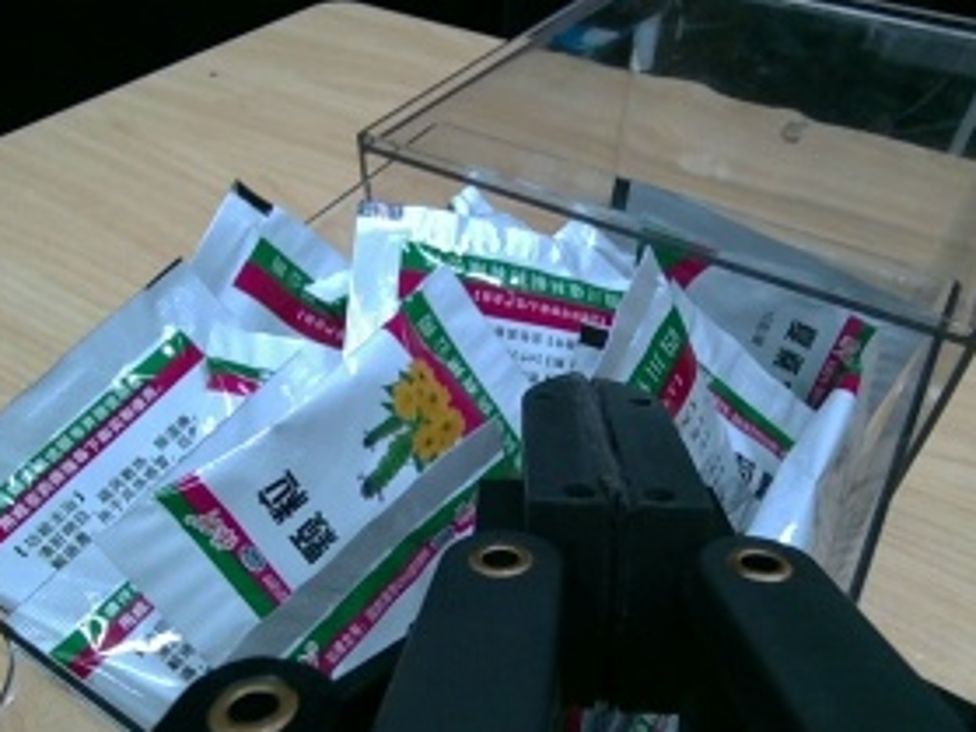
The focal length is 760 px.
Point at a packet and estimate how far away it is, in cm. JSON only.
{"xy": [250, 523], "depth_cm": 12.4}
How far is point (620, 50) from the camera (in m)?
0.318
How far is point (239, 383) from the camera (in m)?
0.150
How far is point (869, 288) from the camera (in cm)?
16.5
